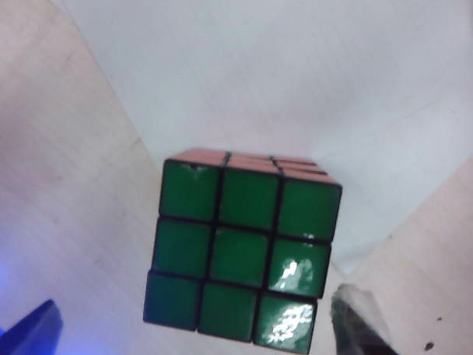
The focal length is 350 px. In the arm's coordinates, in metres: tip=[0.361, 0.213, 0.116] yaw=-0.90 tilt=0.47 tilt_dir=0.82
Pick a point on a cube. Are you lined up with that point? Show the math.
Cube: at (243, 258)
Where the gripper would land: (208, 270)
Offset right in the image ≈ 0.012 m
Offset up in the image ≈ 0.005 m
Image right, in the arm's axes = (cos(yaw), sin(yaw)) = (cos(-0.90), sin(-0.90)) = (0.622, -0.783)
Image up, in the arm's axes = (-sin(yaw), cos(yaw)) = (0.783, 0.622)
Move = offset right × image right + offset up × image up = 0.012 × (0.622, -0.783) + 0.005 × (0.783, 0.622) = (0.011, -0.006) m
Target = tip + move = (0.361, 0.213) + (0.011, -0.006) = (0.372, 0.207) m
Length of the move = √(0.011² + (-0.006)²) = 0.013 m
Lined up (within 0.02 m)? 0.013 < 0.02, so yes
